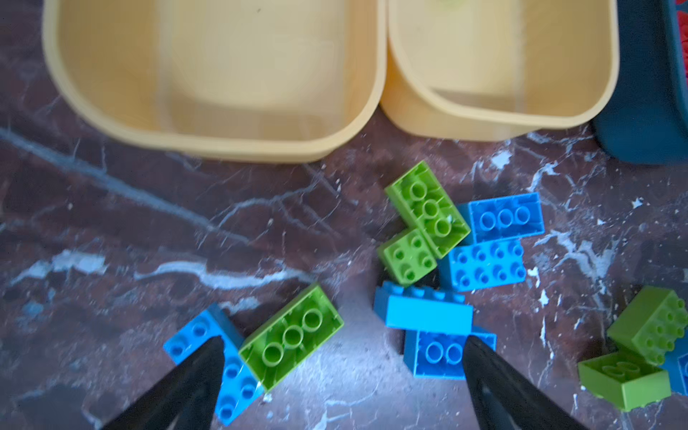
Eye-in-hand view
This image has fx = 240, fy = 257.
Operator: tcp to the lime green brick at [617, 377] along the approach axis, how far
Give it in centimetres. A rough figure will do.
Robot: 6 centimetres from the fingertips.
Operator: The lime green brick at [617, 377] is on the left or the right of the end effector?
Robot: I'm going with right.
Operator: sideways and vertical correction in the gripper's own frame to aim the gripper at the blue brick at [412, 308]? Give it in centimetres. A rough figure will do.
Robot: In the gripper's own frame, pointing the fingers straight at the blue brick at [412, 308] calls for a shift of 5 centimetres to the right and 4 centimetres down.
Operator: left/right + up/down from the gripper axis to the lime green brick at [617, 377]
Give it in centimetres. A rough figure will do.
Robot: Go 23 centimetres to the right and 11 centimetres down.
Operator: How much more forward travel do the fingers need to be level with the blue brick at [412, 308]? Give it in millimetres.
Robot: 59 millimetres ahead.
